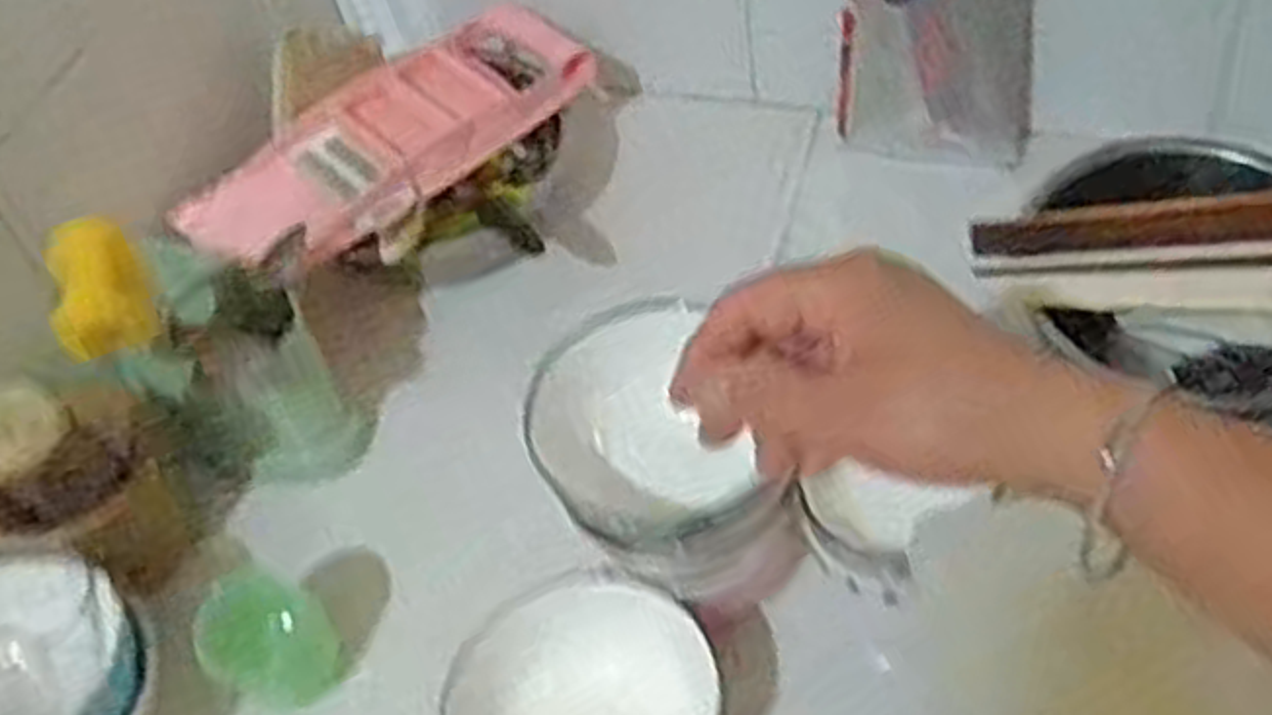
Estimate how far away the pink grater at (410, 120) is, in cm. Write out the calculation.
Edges: (221, 259), (560, 28)
True size ≈ 27.4 cm
Apparent size = √((560 − 221)² + (259 − 28)²) = 410 px
Focal length ≈ 1300 px
Distance = focal length × true size ÷ apparent size = 1300 × 27.4 ÷ 410 = 86.9 cm
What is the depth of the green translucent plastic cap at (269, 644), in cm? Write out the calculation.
Edges: (192, 639), (342, 639)
True size ≈ 7.8 cm
Apparent size = 342 − 192 = 150 px
Distance = focal length × true size ÷ apparent size = 1300 × 7.8 ÷ 150 = 67.6 cm
